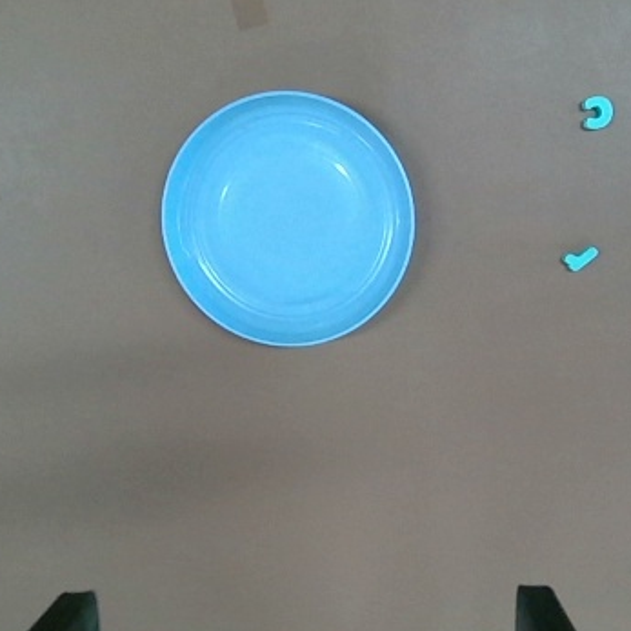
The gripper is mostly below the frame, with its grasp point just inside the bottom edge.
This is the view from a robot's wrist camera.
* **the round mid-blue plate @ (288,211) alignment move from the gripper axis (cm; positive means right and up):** (-4.5, 12.8)
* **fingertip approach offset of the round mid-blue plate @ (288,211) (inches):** 16.4
